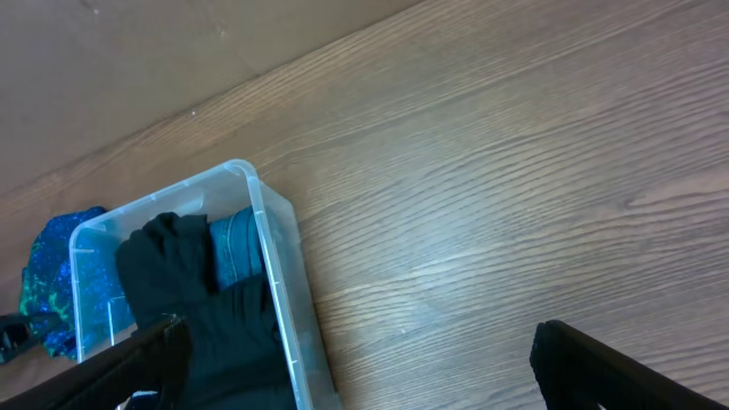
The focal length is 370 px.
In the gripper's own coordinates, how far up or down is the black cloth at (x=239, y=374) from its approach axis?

27.1 cm down.

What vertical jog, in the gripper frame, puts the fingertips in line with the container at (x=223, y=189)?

10.6 cm down.

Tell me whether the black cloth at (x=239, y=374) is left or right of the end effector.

Left.

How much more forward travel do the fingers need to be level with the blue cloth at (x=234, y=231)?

34.0 cm.

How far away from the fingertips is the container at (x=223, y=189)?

41.2 cm.

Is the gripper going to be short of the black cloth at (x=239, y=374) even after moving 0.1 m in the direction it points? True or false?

True.

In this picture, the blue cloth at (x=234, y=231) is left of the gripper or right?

Left.

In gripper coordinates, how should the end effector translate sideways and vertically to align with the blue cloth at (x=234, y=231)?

16.5 cm left; 15.7 cm down.

